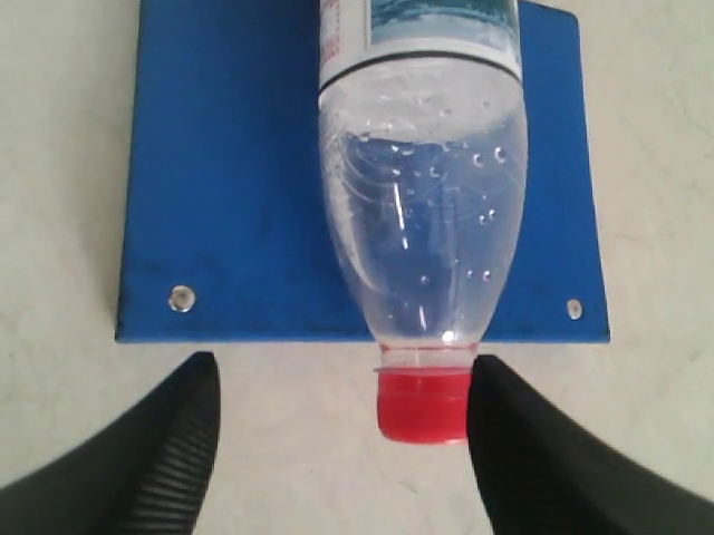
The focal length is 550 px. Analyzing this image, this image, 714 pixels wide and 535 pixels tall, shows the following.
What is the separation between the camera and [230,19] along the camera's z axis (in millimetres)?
193

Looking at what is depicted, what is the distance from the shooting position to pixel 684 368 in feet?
0.899

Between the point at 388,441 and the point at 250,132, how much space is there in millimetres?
127

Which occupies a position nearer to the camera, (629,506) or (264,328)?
(629,506)

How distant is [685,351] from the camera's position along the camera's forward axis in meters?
0.276

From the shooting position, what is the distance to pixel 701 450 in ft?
0.886

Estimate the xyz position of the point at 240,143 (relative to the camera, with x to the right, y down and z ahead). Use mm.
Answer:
(-39, -35, 187)

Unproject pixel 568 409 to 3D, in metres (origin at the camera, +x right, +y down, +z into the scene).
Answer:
(0.094, 0.073, 0.245)

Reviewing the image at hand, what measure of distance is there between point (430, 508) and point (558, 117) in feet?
0.566

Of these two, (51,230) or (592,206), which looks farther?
(592,206)

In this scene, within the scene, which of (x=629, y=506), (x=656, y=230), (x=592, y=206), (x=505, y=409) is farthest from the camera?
(x=656, y=230)

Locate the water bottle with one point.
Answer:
[423,190]

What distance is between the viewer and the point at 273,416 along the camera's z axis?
198 millimetres

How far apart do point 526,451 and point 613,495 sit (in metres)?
0.019

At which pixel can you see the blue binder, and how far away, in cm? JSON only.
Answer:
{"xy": [224, 180], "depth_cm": 18.3}

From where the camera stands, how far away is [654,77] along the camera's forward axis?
296 mm

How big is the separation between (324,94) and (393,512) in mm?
154

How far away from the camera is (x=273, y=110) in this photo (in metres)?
0.193

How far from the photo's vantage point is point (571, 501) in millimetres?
70
